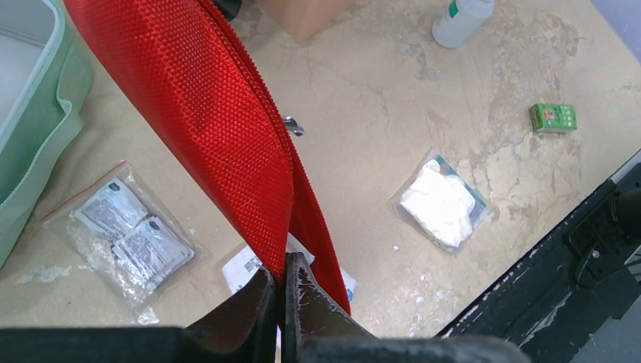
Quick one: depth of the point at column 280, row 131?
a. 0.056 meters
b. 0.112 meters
b
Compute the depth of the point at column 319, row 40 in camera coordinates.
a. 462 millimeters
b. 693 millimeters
a
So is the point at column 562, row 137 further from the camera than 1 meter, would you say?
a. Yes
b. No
b
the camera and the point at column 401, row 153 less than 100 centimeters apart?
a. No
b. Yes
b
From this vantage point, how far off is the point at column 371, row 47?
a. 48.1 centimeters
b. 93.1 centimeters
a
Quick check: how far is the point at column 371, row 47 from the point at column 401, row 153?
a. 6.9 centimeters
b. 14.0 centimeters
b
